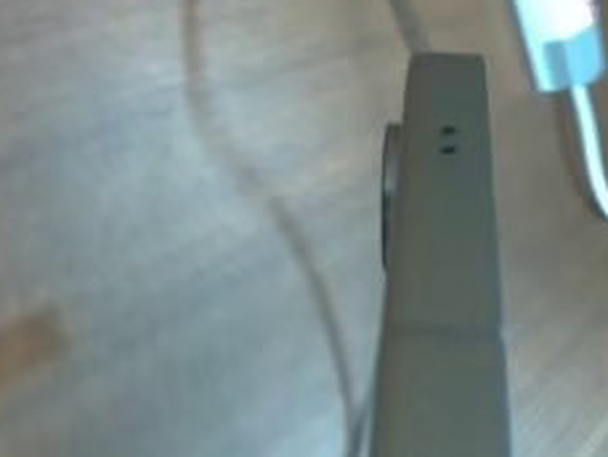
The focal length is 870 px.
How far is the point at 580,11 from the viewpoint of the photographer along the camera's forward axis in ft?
1.58

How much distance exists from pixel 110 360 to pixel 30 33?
10.3 centimetres

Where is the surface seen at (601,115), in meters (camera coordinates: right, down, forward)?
(0.198, -0.075, 0.554)

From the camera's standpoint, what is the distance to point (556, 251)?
0.50 metres

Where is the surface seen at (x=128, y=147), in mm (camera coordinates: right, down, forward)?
(-56, -26, 296)

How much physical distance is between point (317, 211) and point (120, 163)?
0.09 metres

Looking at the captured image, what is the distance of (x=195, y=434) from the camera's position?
0.31m

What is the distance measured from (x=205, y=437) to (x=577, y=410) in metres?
0.29

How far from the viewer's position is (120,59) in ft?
0.97

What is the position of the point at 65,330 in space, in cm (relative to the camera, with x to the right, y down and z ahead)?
(-7.2, 3.2, 27.7)

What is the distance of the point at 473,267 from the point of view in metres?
0.09

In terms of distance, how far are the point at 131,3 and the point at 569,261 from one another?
31.8 centimetres

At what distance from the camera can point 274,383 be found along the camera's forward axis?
33.5 cm

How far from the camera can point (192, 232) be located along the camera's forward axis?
31.3 cm

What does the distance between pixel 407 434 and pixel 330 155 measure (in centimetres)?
29.4

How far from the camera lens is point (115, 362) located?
11.33 inches

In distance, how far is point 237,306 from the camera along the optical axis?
12.78 inches

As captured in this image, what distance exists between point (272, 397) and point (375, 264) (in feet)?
0.26
